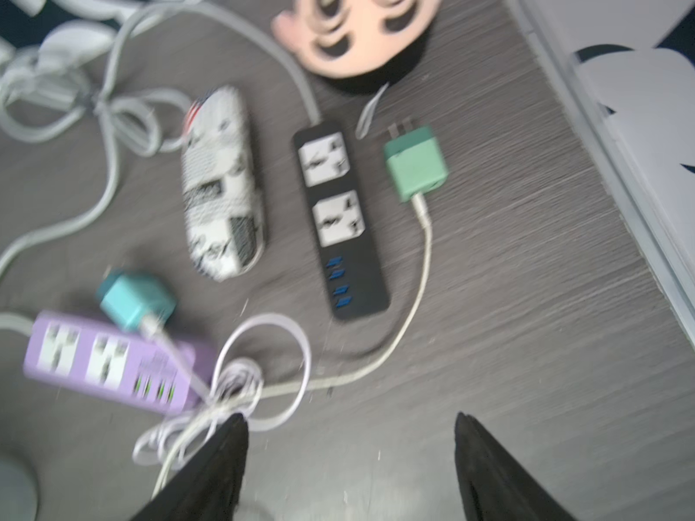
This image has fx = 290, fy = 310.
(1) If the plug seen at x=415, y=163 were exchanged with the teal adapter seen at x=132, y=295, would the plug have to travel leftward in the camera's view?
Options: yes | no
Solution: yes
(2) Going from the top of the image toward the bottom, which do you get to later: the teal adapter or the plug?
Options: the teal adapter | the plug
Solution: the teal adapter
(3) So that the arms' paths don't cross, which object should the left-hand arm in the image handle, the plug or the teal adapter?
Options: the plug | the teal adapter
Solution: the teal adapter
